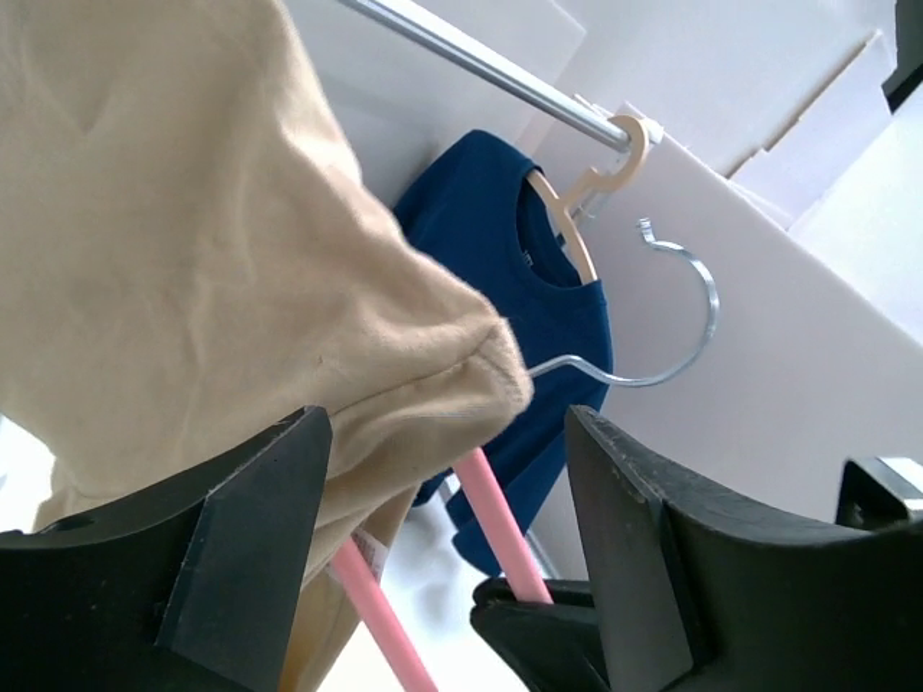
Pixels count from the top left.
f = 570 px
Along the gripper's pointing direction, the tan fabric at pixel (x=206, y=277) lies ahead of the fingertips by 6 cm.
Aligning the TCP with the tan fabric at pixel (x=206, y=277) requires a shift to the left.
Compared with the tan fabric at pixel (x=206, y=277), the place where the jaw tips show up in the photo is lower.
